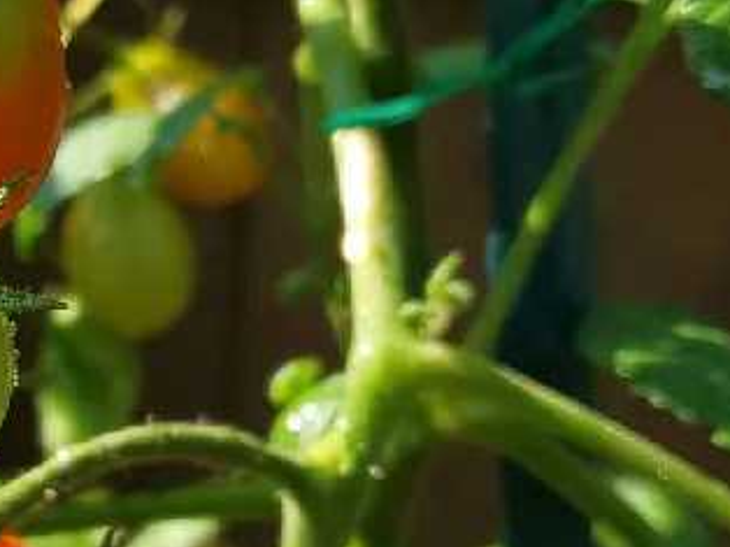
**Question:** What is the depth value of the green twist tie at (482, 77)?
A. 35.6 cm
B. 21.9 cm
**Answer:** A

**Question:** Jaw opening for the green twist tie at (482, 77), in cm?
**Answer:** 0.4 cm

